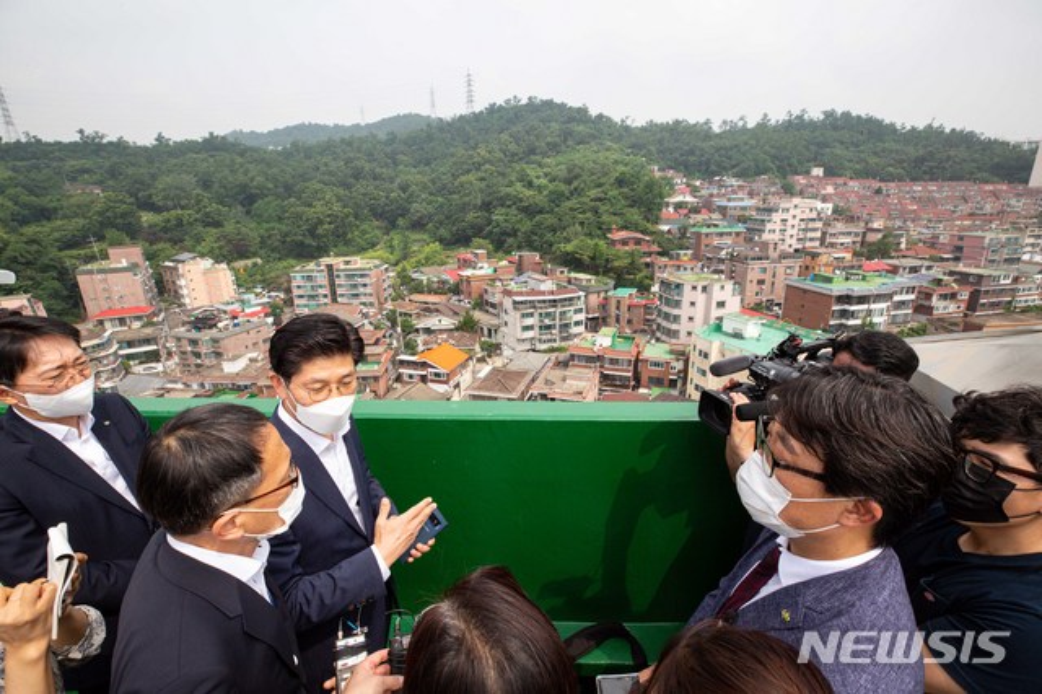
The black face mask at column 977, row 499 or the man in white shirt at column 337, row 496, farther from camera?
the man in white shirt
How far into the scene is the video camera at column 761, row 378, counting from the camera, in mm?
1241 millimetres
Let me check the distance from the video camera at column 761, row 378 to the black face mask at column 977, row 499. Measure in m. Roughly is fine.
0.40 metres
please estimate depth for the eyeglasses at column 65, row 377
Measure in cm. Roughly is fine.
126 centimetres
